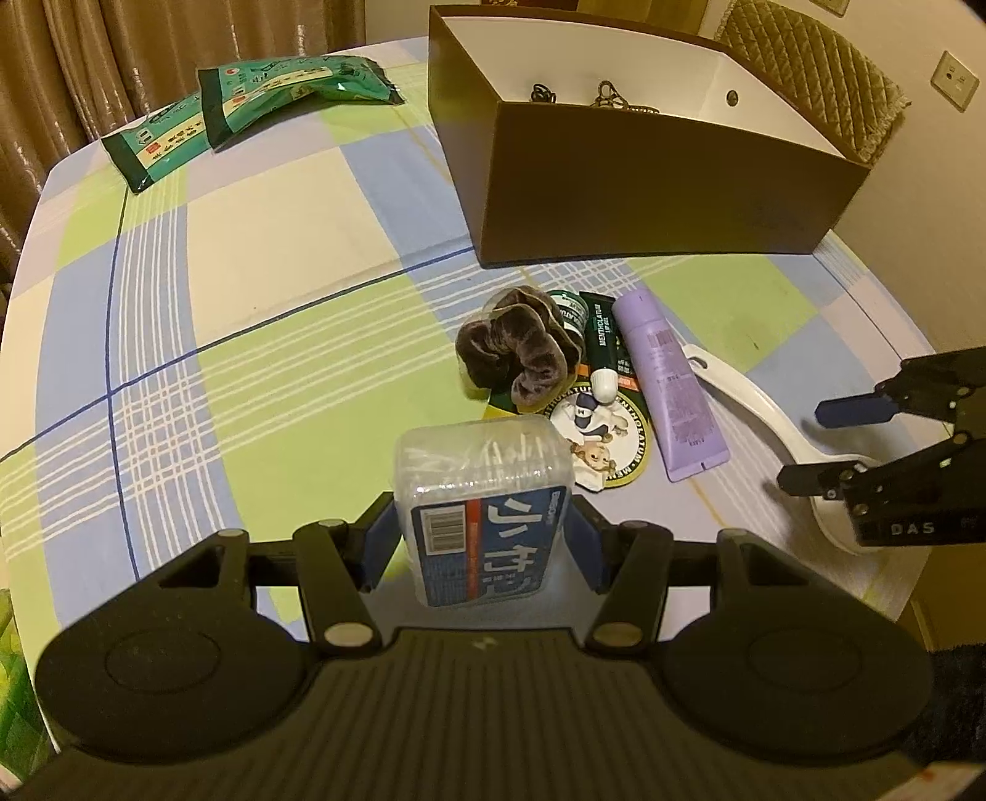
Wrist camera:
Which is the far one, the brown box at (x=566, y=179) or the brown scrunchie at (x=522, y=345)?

the brown box

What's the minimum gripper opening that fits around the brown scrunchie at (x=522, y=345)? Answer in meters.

0.051 m wide.

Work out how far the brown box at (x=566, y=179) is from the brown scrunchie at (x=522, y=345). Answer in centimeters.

Close to 10.4 cm.

